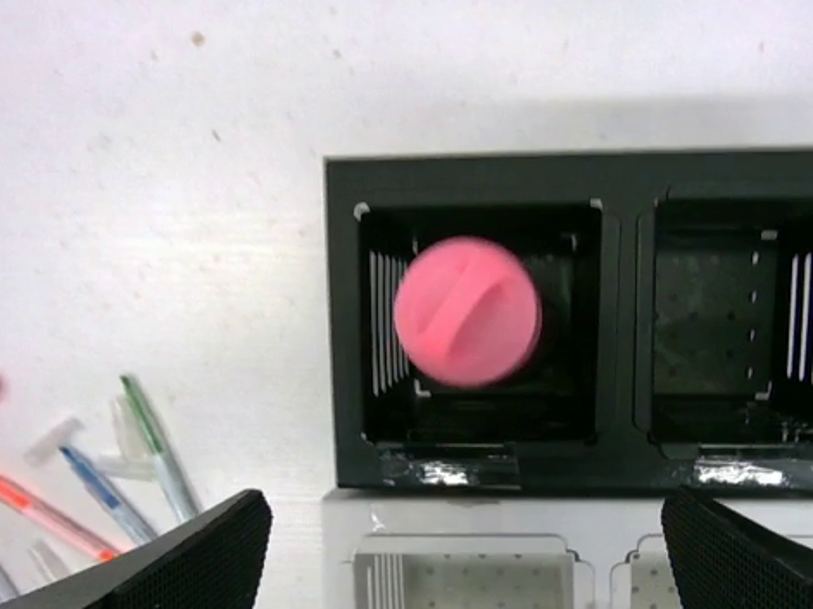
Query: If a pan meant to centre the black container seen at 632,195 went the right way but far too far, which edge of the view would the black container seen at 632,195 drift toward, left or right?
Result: left
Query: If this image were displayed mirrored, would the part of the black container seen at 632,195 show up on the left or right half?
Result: left
